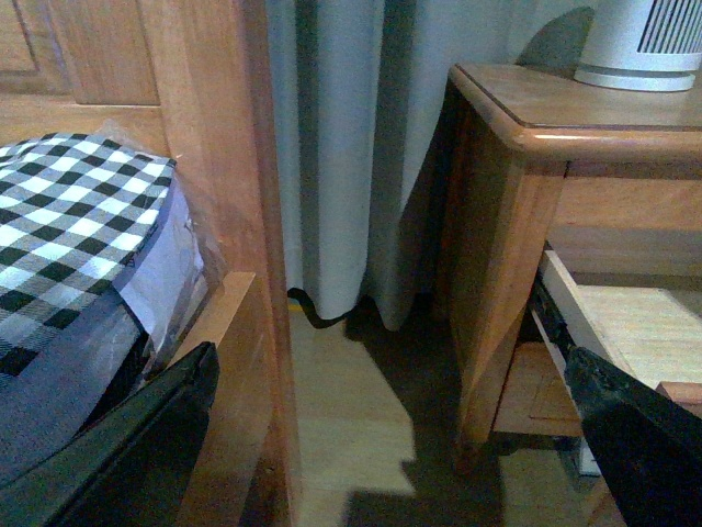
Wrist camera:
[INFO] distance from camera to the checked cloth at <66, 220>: 22 cm.
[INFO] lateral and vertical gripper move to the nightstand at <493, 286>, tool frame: Right: 14 cm, down: 17 cm.
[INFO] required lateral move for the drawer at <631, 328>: Right.
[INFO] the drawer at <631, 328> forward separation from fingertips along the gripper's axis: 22 cm.
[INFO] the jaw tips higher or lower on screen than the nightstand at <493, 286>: Lower.
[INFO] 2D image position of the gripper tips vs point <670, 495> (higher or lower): Higher.
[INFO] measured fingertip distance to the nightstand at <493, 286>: 37 cm.
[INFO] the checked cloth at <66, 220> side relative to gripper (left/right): Left.
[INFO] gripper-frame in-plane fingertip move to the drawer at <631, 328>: Right: 24 cm, down: 16 cm.
